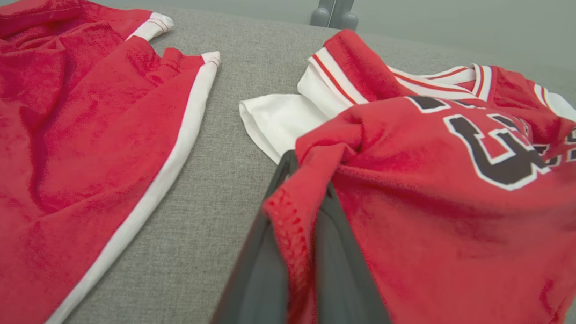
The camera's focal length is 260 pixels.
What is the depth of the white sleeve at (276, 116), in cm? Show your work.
True size ≈ 5.1 cm
Edge pixels: (251, 138), (302, 95)
Size in the image = √((302 − 251)² + (138 − 95)²) = 67 px
Distance = focal length × true size / size in the image = 260 × 5.1 / 67 = 19.8 cm
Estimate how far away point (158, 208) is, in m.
0.152
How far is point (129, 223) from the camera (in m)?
0.137
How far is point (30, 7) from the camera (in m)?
0.197
